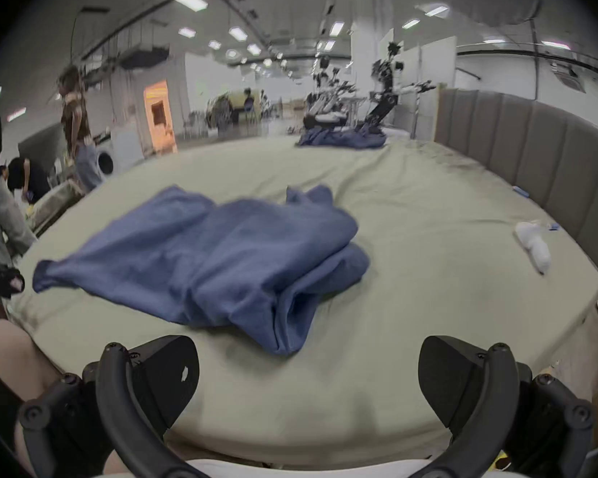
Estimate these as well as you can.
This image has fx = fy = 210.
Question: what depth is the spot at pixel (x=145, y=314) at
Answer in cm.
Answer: 18.2 cm.

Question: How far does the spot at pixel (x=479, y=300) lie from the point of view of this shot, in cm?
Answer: 16.9 cm.

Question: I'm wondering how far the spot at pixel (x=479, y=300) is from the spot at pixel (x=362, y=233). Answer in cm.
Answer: 18.0 cm.

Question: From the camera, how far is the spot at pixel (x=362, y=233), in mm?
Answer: 280 mm.

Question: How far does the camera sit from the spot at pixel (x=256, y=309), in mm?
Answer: 136 mm.

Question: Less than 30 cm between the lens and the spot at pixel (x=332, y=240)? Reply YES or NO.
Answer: YES.

